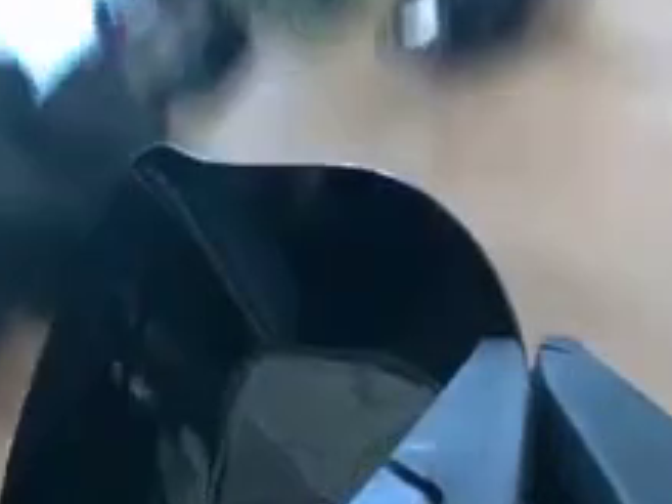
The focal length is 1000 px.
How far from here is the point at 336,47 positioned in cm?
56.9

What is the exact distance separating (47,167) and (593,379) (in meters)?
0.242

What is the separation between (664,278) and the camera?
35.1 centimetres

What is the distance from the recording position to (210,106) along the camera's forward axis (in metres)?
0.614

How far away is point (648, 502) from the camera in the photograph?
6.7 cm

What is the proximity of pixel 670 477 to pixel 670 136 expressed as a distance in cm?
34.1

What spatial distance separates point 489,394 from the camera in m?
0.086

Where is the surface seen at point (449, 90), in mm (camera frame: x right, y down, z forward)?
(58, -80, 486)

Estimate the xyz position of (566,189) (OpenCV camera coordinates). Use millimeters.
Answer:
(96, -26, 403)

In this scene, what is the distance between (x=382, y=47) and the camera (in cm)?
54.2

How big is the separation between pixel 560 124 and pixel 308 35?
21.7 cm

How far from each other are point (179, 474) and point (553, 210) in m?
0.274

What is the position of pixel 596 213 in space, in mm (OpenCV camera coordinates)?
(105, -15, 386)

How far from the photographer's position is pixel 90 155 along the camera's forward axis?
1.020 ft

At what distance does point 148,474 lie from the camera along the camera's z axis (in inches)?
6.19

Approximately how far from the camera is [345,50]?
563 mm
